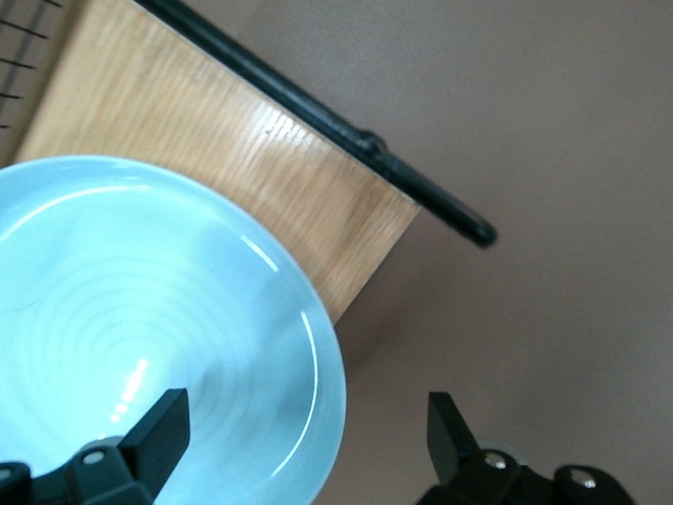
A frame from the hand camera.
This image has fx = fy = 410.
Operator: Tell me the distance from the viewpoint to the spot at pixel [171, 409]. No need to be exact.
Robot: 14 cm
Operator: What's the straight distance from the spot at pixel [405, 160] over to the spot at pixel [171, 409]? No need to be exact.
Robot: 24 cm
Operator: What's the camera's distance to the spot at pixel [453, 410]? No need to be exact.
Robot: 13 cm
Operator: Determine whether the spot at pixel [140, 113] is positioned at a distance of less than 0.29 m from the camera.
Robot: Yes
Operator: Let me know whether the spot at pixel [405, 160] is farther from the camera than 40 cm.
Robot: No
